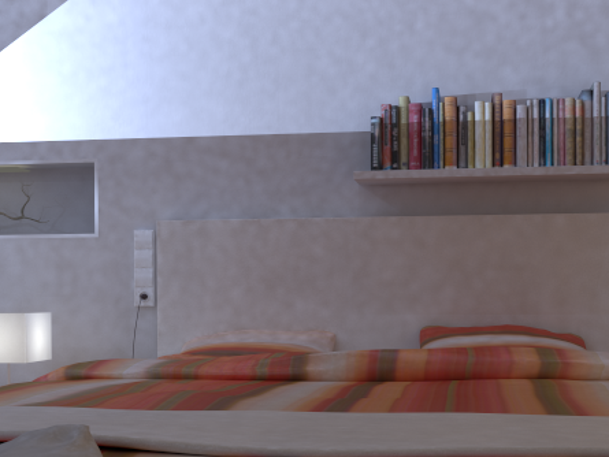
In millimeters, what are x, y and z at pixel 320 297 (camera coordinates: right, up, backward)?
(58, -249, -4352)

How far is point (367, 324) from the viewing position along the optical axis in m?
4.32

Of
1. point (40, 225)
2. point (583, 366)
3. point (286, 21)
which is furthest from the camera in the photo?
point (40, 225)

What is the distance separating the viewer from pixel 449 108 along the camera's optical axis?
4222mm

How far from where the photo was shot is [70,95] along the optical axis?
15.2 feet

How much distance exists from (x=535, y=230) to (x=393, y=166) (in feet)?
1.78

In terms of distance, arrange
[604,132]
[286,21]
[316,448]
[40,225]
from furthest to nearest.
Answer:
[40,225]
[286,21]
[604,132]
[316,448]

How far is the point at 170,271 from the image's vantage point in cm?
443

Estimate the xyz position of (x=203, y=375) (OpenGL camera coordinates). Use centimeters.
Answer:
(-28, -41, -335)

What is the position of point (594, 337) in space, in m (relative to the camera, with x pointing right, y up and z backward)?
(1.00, -0.38, -4.22)

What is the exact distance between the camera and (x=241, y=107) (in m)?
4.53

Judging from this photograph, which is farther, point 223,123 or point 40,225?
point 40,225

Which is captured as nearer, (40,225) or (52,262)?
(52,262)

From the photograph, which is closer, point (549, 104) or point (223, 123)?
point (549, 104)

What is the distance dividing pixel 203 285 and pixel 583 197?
4.55ft

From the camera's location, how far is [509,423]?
6.18ft

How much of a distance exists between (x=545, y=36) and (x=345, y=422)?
109 inches

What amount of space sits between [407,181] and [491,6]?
0.70 meters

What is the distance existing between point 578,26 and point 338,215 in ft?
3.50

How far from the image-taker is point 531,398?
8.22 ft

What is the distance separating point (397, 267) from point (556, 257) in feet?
1.79

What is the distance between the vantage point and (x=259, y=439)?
1698 millimetres

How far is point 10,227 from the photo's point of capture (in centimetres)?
494
